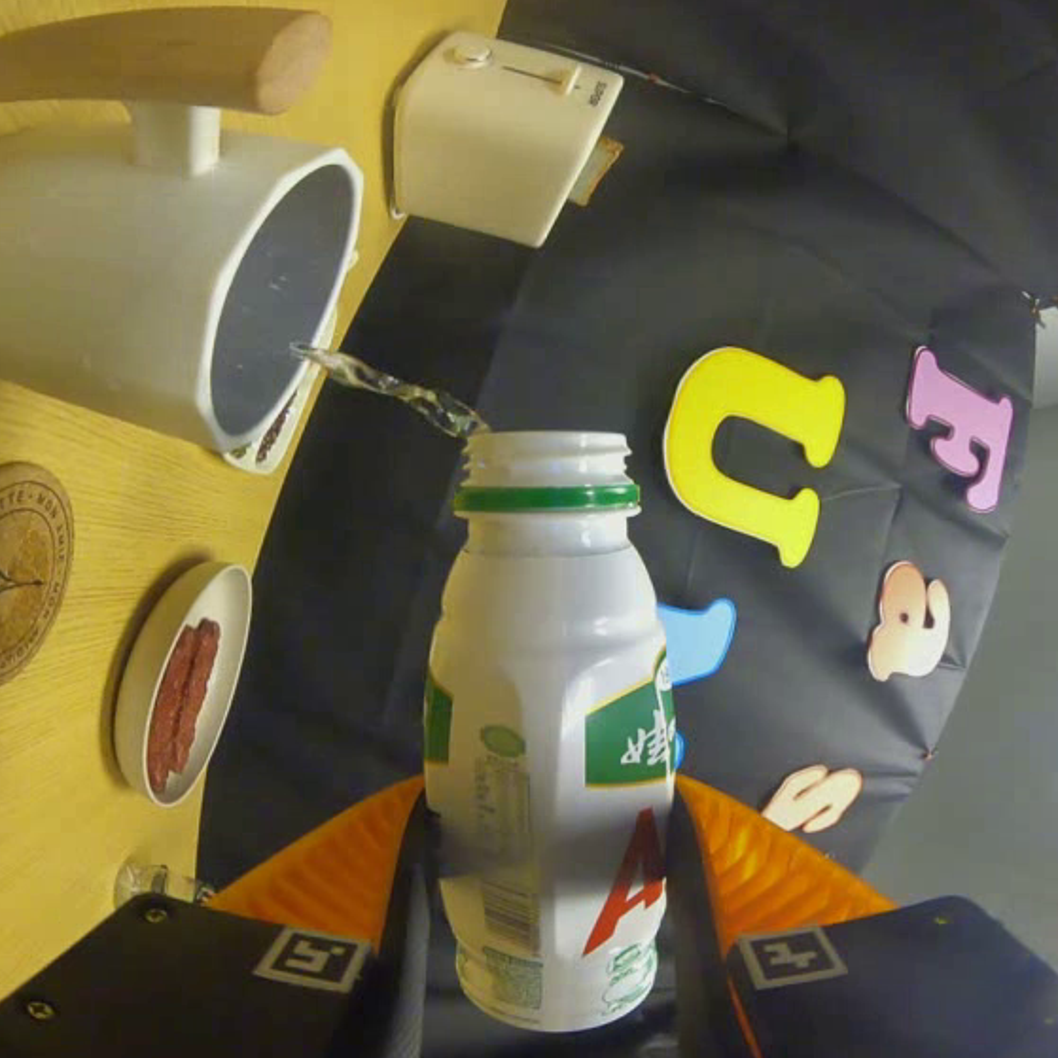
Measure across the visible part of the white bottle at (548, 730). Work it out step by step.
Actual span: about 4.7 cm
Edge pixels: (427, 726), (675, 735)
Span in the image = sqrt((675 - 427)^2 + (735 - 726)^2) = 248 px
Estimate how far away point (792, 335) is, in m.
0.763
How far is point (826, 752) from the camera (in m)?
0.819
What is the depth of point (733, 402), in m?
0.755
